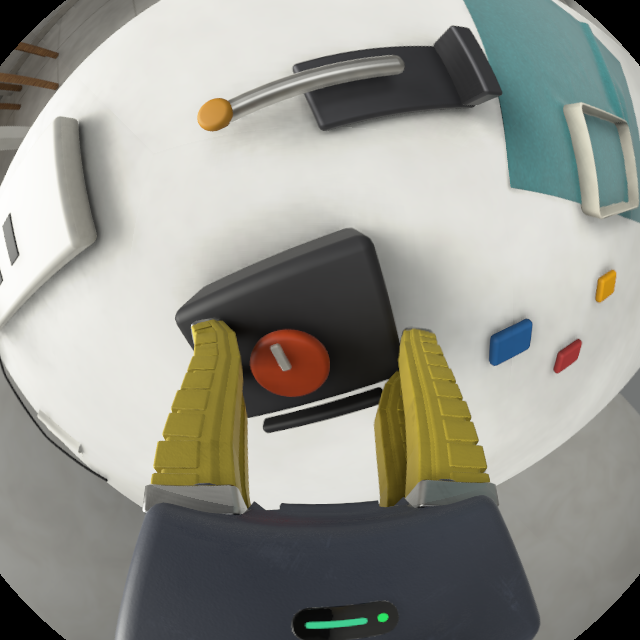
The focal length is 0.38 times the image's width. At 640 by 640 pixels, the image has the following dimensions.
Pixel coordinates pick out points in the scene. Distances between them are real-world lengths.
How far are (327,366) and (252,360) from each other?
0.132 ft

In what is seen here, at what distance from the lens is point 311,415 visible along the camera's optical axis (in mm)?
158

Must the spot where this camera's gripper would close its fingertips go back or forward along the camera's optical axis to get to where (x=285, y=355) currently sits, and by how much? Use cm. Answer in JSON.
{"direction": "back", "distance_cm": 2.1}

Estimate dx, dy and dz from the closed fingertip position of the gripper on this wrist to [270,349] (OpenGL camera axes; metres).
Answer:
(-0.022, 0.007, 0.022)

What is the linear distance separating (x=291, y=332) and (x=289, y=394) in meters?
0.040

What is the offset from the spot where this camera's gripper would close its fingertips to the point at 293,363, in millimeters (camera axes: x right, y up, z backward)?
(-11, -1, 18)

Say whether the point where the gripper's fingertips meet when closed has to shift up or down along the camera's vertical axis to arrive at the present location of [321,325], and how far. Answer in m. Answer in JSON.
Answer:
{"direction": "up", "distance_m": 0.018}

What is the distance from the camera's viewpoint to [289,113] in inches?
4.98

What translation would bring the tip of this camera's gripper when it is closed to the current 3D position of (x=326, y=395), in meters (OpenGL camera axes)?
(0.008, -0.030, -0.017)

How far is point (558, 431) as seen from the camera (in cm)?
35.7

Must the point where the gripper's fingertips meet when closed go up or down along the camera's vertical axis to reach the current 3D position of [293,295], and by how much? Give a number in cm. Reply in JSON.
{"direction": "up", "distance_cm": 3.5}

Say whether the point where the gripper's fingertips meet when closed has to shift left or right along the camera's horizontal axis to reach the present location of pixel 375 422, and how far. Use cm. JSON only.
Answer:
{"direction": "right", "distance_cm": 3.3}

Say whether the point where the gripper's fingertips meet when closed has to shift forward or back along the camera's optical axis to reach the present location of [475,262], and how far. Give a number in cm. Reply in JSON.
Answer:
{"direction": "forward", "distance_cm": 3.3}

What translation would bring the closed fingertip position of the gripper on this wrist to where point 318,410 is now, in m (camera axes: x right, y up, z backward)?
(0.002, -0.040, -0.014)

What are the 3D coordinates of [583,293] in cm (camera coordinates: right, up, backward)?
(35.5, 3.6, -19.3)

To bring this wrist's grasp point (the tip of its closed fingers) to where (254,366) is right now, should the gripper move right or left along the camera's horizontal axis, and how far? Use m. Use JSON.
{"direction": "left", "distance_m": 0.032}

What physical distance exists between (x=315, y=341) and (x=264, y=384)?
40 millimetres

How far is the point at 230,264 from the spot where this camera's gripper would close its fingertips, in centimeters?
9.5

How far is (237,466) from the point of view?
0.063 m

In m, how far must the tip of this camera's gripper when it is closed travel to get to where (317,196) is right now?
0.107
